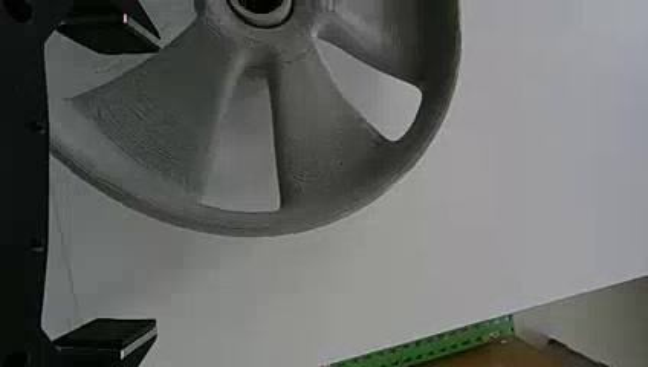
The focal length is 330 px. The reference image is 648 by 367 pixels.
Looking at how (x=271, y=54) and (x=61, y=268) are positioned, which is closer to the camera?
(x=271, y=54)

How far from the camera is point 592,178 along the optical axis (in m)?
0.353

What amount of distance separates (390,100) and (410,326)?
222mm

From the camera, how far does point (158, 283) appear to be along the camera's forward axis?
286 mm

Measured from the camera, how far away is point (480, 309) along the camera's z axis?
33.5 centimetres

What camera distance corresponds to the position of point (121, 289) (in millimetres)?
281

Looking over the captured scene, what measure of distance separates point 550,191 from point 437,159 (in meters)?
0.133

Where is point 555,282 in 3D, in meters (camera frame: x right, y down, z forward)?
(0.245, 0.102, 0.348)

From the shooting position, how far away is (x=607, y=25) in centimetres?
35.3

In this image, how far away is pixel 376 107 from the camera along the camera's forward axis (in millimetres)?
314

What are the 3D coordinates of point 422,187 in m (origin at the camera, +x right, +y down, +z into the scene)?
(0.095, 0.001, 0.323)

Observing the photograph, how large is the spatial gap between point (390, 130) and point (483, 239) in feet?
0.481

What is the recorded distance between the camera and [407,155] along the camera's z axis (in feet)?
0.714

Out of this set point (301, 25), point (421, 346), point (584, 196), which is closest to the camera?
point (301, 25)

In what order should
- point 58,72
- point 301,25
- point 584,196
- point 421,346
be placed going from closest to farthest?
point 301,25 < point 58,72 < point 584,196 < point 421,346

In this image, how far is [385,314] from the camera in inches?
12.56

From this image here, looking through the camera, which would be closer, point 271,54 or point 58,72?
point 271,54

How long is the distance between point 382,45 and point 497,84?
16.0 centimetres

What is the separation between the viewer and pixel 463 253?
331 millimetres

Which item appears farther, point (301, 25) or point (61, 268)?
point (61, 268)

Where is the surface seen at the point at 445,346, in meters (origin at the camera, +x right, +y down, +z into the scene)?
(0.457, 0.610, 1.250)

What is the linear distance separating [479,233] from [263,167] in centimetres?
22.4

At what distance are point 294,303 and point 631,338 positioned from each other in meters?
1.993
